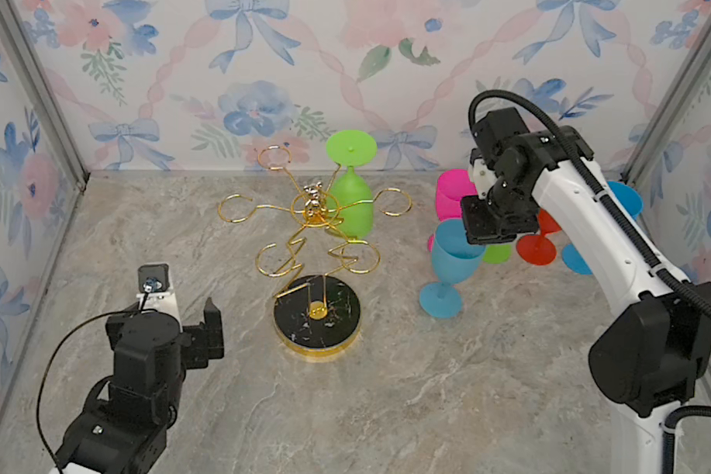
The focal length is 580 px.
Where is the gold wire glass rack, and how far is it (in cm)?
(317, 315), 99.9 cm
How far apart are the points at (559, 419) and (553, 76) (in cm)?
61.7
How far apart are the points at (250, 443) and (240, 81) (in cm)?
64.5
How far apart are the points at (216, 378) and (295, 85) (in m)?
0.555
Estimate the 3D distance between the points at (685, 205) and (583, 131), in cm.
23.7
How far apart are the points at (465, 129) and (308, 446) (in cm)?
69.5
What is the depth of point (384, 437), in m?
0.884
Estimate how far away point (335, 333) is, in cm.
98.0
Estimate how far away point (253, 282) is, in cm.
106.5
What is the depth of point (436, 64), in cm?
107.1
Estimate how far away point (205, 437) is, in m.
0.885
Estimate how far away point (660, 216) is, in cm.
120.2
